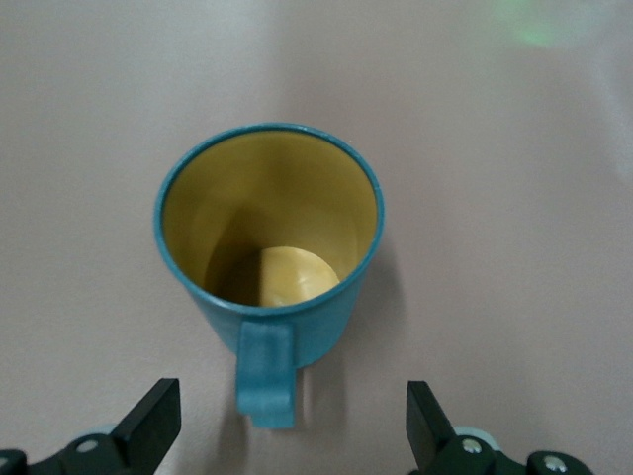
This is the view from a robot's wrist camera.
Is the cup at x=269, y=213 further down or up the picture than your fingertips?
The cup at x=269, y=213 is further up in the picture.

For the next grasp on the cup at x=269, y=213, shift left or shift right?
Left!

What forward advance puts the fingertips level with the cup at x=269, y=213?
Around 39 millimeters to go.

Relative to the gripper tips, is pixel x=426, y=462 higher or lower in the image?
In the image, pixel x=426, y=462 appears lower than the gripper tips.

